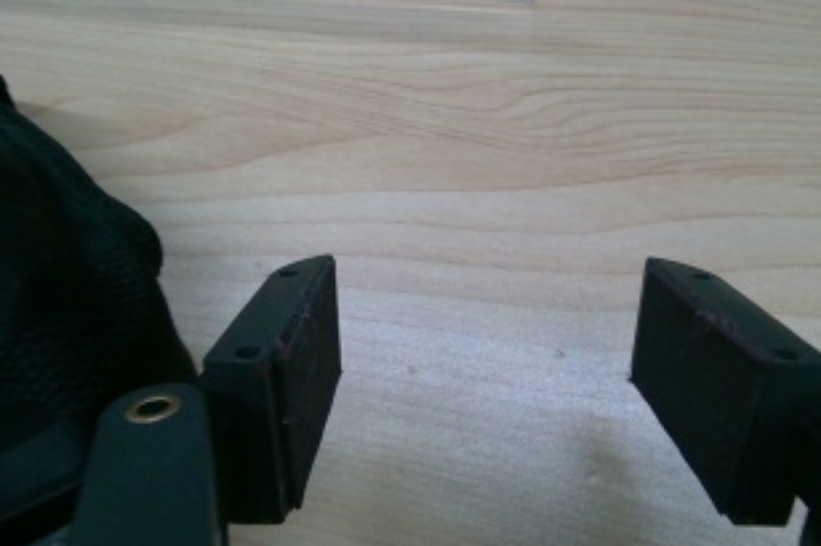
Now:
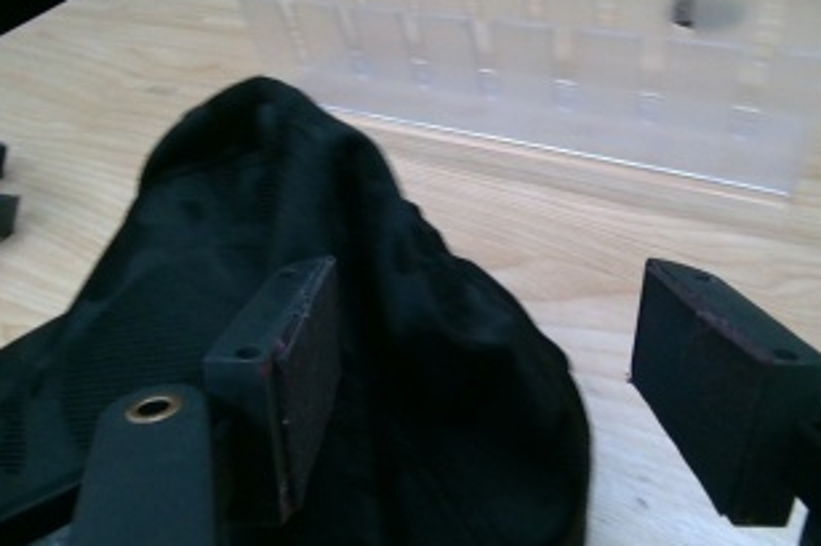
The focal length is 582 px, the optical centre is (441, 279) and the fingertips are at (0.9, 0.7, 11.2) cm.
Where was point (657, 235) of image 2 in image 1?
[369, 66]
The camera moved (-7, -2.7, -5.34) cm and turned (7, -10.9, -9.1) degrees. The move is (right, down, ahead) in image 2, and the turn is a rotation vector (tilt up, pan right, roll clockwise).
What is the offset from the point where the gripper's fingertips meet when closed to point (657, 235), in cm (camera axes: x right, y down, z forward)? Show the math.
Match in image 1: (369, 66)
Lens distortion: small
Without the rotation = (369, 66) rotated by (-7, 10.9, 9.1) degrees = (508, 144)
Parallax in x = 508 − 657 = -149 px
Pixels from centre = 508 − 441 = 67 px
Depth = (focal length × move right − pixels from centre × move ahead) ÷ parallax = (582 × (-7) − 67 × (-5.34)) ÷ (-149) = (-4074 − (-357.78)) ÷ (-149) = -3716.22 ÷ (-149) = 24.9 cm
Right of the camera = (x − centre x) × depth ÷ focal length = (657 − 441) × 24.9 ÷ 582 = 9.2 cm
Down from the camera = (y − centre y) × depth ÷ focal length = (235 − 279) × 24.9 ÷ 582 = -1.9 cm
Offset = (right, down, depth) − fingertips = (9.2, -1.9, 24.9) − (0.9, 0.7, 11.2) = (8.3, -2.6, 13.7) cm
Would closing now pinch that exact spot? no
